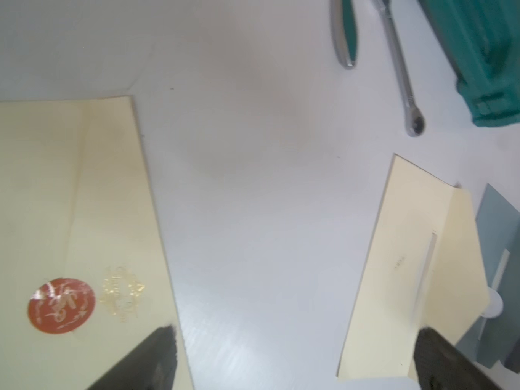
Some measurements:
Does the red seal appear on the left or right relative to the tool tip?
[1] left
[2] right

1

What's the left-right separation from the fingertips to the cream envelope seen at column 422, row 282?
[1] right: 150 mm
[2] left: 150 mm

1

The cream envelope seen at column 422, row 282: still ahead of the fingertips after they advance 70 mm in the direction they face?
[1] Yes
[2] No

1

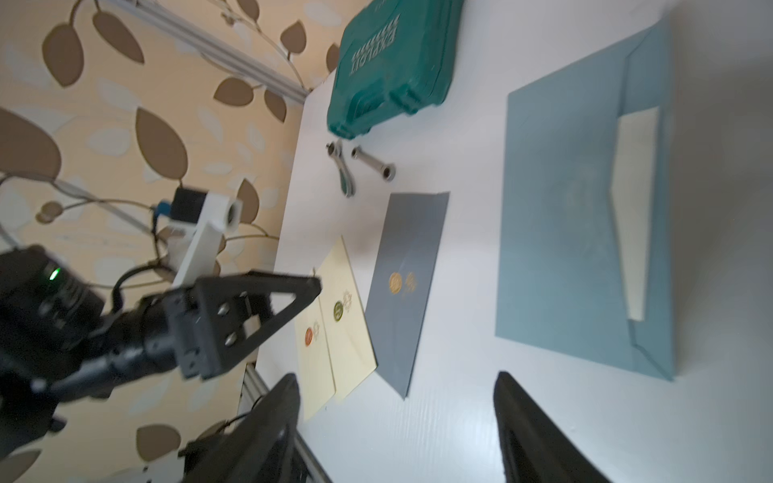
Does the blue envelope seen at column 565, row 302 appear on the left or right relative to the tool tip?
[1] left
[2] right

2

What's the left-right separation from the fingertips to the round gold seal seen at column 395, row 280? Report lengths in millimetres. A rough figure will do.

right: 2 mm

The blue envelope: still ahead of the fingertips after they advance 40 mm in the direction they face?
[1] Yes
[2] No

1

